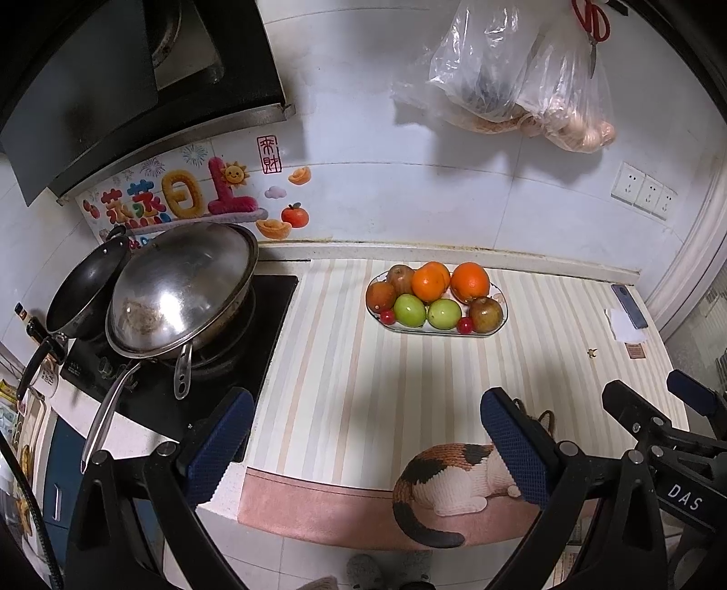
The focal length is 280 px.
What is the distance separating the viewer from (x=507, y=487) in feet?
1.02

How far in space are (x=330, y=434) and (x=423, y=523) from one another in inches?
7.60

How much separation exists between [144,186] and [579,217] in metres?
1.06

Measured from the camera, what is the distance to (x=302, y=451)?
0.37m

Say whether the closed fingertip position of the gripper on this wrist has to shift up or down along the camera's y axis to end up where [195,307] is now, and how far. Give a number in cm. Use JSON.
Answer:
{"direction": "up", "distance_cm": 3.5}

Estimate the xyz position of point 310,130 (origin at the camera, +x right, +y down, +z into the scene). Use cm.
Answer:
(-9.9, -31.6, 41.9)

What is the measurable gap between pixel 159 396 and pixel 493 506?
60.5 cm

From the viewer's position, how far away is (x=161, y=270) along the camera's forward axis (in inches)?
13.35

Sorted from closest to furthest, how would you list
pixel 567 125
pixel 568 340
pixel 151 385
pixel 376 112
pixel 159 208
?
pixel 567 125 < pixel 376 112 < pixel 151 385 < pixel 568 340 < pixel 159 208

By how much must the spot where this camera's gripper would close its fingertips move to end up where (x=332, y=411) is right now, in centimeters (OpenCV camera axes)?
(-5.1, 12.7, 28.1)

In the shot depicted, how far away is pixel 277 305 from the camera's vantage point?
552 millimetres

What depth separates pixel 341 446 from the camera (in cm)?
37.5

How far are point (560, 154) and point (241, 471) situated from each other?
0.79 metres

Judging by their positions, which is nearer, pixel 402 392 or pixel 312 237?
pixel 402 392

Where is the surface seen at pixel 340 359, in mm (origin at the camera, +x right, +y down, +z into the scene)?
(-43, 88, 473)

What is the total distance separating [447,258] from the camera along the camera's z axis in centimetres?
60.7

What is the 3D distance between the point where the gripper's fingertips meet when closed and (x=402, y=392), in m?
0.32

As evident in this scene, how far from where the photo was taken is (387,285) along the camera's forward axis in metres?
0.49

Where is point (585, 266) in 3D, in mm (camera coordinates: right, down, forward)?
(577, -109, 561)

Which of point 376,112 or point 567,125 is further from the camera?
point 376,112

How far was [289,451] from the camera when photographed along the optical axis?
0.37m

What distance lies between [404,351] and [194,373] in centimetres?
39.1

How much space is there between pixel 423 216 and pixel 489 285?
19.4 centimetres

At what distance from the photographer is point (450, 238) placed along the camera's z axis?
1.908 feet

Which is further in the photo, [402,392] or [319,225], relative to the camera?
[319,225]

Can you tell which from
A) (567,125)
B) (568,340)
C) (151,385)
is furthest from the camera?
(568,340)

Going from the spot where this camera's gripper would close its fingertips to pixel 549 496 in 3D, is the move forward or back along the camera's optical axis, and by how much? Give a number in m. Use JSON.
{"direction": "back", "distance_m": 0.077}
